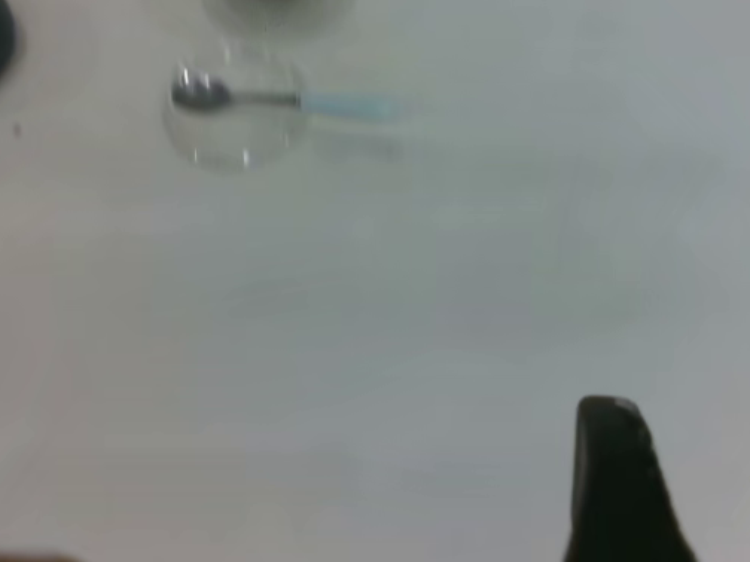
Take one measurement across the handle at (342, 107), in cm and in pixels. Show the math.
Real size ≈ 5.9 cm
Endpoints: (301, 106), (396, 109)
Size in the image = sqrt((396 - 301)^2 + (109 - 106)^2) = 95 px
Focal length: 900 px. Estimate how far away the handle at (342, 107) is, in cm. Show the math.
Depth = focal length * real size / size in the image = 900 * 5.9 / 95 = 55.9 cm
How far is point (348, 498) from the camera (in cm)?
44.7
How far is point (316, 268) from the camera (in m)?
0.51
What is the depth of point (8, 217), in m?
0.52
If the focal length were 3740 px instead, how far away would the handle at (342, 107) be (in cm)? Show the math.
Depth = focal length * real size / size in the image = 3740 * 5.9 / 95 = 232.3 cm
